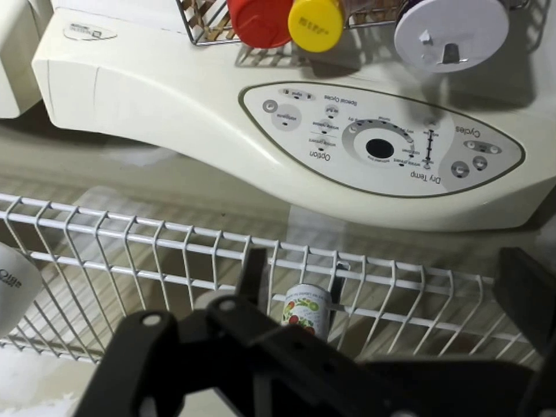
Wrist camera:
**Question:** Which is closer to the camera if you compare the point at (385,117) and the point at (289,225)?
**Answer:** point at (385,117)

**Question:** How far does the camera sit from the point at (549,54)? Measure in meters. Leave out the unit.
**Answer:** 0.487

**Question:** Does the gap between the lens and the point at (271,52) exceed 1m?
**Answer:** No.

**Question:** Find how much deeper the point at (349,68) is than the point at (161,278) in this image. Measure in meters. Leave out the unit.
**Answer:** 0.146

